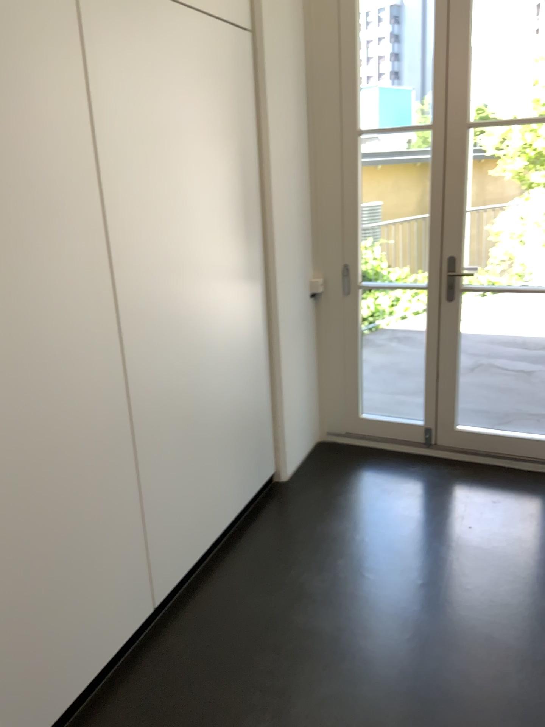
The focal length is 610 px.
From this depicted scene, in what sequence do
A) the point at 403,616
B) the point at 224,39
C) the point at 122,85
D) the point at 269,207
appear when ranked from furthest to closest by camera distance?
the point at 269,207 > the point at 224,39 > the point at 403,616 > the point at 122,85

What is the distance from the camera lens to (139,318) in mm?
2025

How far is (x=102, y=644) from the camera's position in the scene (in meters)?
1.97

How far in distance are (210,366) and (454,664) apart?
1.39 metres

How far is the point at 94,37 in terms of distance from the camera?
1719 millimetres

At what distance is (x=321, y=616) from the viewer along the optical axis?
2.22 metres

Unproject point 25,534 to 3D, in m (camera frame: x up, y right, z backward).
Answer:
(-0.48, -0.66, -1.62)

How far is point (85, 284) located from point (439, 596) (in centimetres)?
170

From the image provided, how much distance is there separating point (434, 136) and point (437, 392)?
1.31 metres

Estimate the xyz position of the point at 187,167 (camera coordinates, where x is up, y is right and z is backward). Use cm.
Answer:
(69, -31, -224)

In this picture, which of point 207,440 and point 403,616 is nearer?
point 403,616

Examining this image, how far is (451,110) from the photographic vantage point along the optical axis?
2877mm

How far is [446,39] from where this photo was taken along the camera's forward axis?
110 inches

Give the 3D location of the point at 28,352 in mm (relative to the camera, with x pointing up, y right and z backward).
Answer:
(9, -629, -1579)

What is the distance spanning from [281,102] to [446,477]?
6.69ft

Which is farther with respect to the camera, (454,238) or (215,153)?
(454,238)

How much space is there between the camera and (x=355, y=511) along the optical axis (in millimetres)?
2895

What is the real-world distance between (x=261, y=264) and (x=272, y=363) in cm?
51

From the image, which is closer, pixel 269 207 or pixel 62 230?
pixel 62 230

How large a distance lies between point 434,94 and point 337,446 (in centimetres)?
194

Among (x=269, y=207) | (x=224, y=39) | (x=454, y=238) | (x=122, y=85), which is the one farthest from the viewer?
(x=454, y=238)

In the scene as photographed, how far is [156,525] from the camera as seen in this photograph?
2.22 meters

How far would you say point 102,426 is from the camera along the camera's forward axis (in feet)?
6.21
